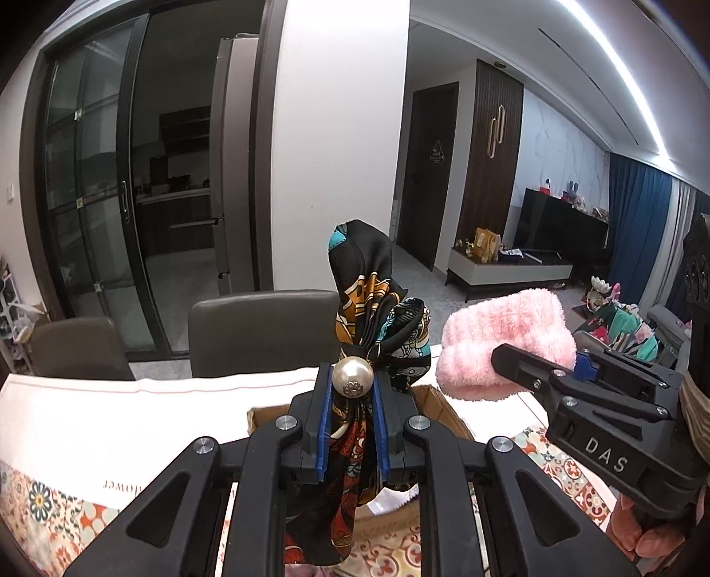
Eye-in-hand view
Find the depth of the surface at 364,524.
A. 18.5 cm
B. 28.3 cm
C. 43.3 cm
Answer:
A.
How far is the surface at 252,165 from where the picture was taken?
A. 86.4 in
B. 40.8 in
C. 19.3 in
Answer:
B.
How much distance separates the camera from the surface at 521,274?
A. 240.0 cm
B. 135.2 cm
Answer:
A.
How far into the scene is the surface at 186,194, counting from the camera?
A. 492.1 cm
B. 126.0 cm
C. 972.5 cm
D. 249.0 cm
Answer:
D.
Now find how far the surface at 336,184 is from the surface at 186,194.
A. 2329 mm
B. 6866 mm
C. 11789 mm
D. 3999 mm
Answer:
A.
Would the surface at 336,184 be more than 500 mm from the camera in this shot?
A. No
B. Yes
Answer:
B.
